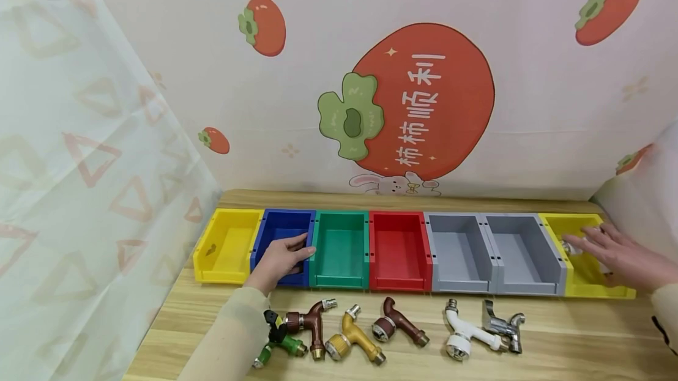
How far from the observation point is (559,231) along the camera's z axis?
0.597m

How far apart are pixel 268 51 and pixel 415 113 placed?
0.984 ft

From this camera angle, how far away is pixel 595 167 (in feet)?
2.088

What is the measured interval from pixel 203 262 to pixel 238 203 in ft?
0.692

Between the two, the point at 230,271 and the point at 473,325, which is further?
the point at 230,271

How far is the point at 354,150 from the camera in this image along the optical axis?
663 mm

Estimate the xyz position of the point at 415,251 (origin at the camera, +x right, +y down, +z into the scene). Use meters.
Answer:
(0.175, 0.157, 0.668)

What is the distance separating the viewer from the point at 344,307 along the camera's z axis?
589 millimetres

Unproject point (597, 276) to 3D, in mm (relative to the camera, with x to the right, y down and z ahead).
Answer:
(534, 197, 599)

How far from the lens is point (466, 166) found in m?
0.653

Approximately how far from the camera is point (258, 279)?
1.594ft

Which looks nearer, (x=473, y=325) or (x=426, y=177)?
(x=473, y=325)

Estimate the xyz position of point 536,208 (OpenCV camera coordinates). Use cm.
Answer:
(47.8, 4.8, 69.9)

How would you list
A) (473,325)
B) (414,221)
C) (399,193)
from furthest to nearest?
(399,193), (414,221), (473,325)

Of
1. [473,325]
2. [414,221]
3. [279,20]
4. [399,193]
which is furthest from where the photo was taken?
[399,193]

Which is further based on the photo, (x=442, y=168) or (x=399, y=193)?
(x=399, y=193)

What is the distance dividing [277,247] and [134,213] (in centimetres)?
28.2

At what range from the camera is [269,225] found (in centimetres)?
66.6

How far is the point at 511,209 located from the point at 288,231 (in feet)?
1.789

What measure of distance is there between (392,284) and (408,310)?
6.0 cm

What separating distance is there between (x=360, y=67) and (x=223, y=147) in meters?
0.388

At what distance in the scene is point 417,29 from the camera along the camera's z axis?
44.9 cm

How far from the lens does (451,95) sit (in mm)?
526
